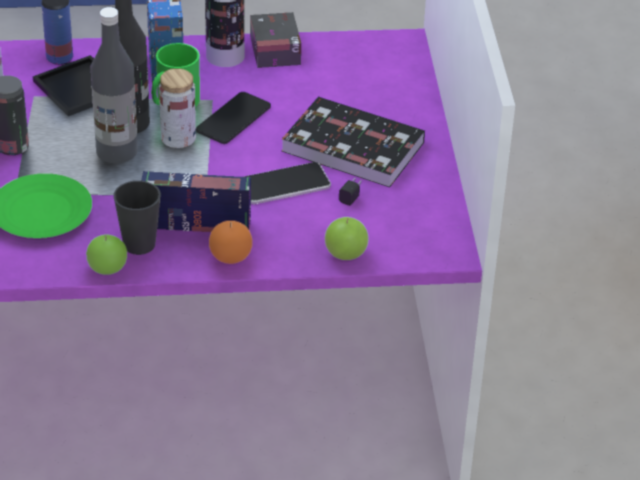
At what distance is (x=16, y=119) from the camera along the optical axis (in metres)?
3.248

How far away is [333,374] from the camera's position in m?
3.754

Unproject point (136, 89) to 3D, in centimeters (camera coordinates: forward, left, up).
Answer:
(329.9, 33.3, 27.3)

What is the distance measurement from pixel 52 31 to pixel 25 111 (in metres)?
0.265

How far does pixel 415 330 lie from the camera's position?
3.861m

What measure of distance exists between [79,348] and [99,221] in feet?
2.240

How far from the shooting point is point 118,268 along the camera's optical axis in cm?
304.4

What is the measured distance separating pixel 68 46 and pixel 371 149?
0.648 meters

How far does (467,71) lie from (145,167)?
60.7 cm

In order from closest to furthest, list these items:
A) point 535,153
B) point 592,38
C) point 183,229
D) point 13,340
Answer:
point 183,229, point 13,340, point 535,153, point 592,38

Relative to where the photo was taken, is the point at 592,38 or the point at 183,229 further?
the point at 592,38

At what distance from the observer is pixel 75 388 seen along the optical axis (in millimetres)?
3703

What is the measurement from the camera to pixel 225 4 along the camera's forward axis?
343.9cm

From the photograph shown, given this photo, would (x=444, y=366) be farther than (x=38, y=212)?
Yes

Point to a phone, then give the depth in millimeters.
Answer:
(288, 182), 3255 millimeters

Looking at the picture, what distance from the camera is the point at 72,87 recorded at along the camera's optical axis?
346.2 cm

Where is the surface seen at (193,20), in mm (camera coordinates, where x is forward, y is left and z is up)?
(4728, 329, 572)

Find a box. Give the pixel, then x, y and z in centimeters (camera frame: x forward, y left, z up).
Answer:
[200, 200], at (311.1, 20.5, 6.8)

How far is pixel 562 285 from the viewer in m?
3.983
